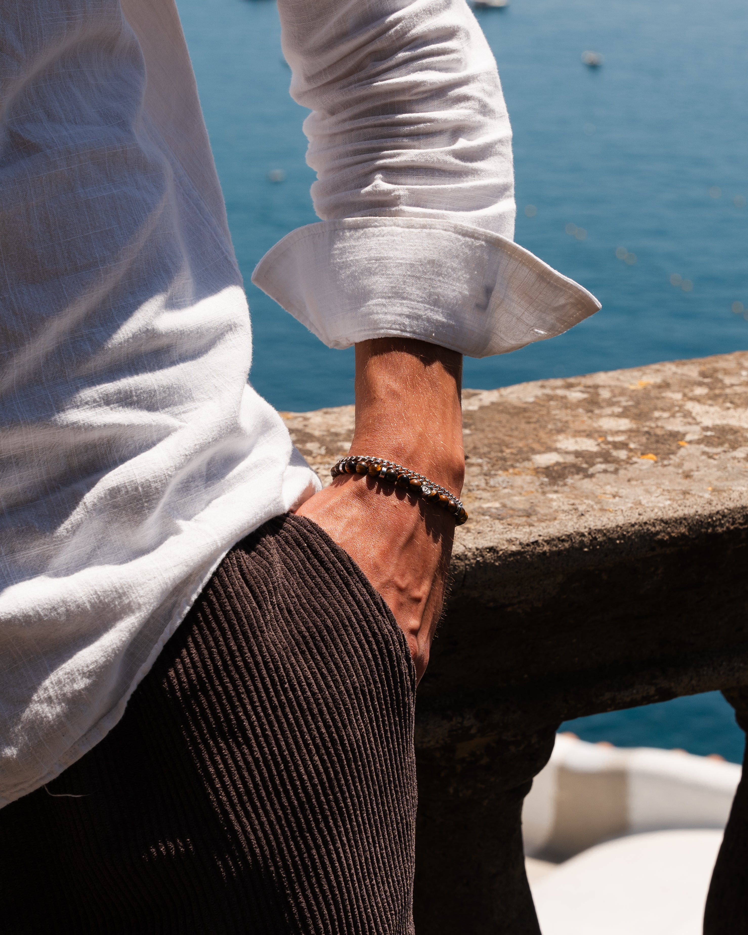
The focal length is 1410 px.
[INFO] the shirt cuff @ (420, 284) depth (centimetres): 77
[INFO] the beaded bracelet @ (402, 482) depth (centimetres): 75
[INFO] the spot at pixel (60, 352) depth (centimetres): 64
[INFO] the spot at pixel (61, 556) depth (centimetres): 64
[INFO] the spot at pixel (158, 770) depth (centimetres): 66
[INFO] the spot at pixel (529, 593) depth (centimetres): 98
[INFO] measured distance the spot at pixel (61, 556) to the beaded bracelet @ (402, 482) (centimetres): 19
